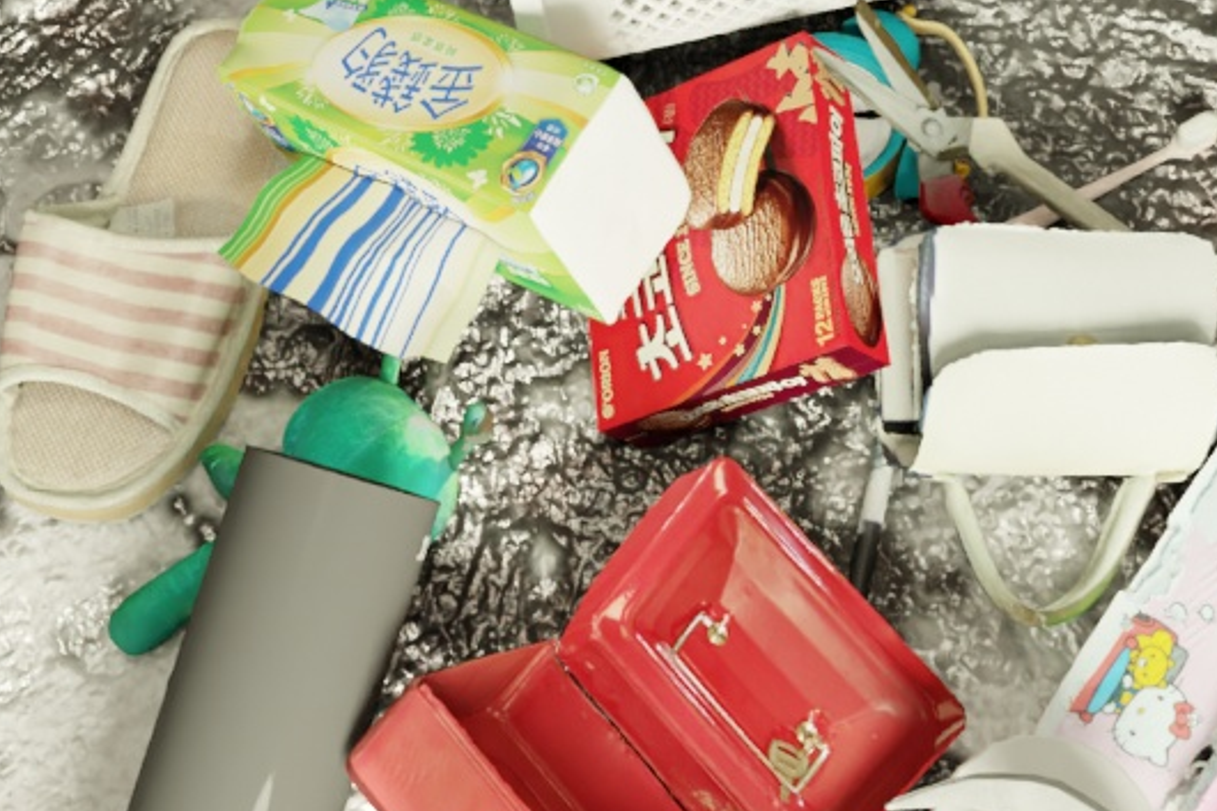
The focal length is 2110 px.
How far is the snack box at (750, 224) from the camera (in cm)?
95.6
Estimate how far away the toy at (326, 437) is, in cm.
92.4
